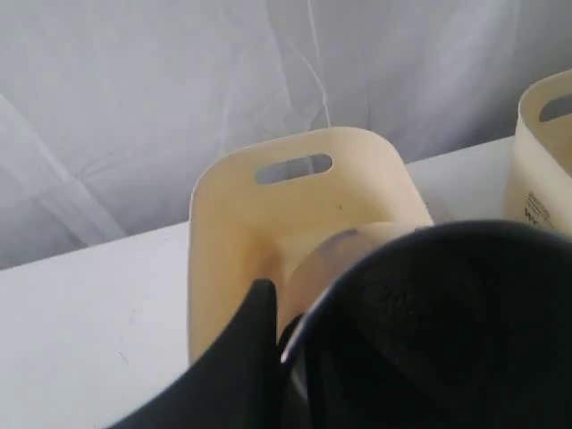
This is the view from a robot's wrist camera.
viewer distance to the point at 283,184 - 0.436 metres.
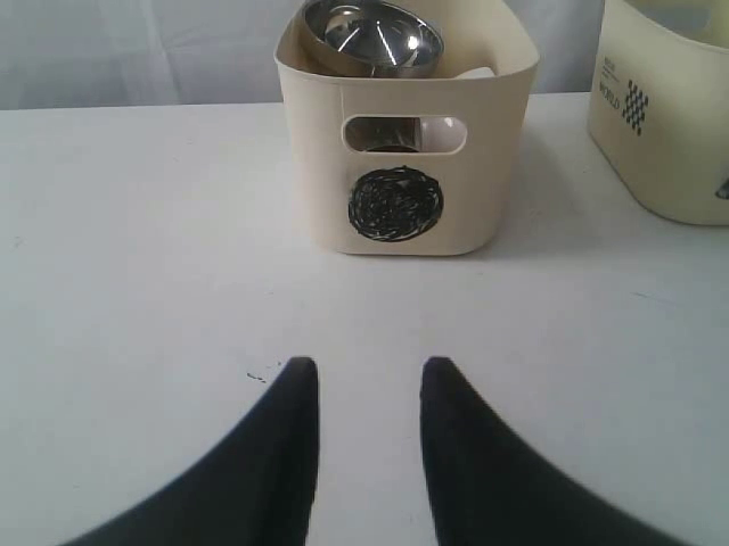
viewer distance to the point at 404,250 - 0.410 metres.
